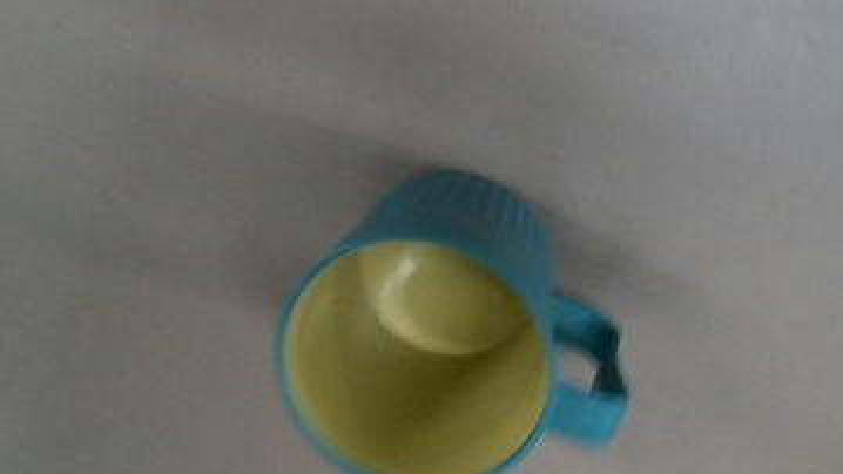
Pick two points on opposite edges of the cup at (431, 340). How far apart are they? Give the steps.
Real size ≈ 8.3 cm
Edge pixels: (353, 230), (517, 461)
Size in pixels = √((517 - 353)² + (461 - 230)²) = 283 px
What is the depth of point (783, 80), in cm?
32.0
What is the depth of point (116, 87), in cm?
34.0
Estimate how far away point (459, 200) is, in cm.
30.1
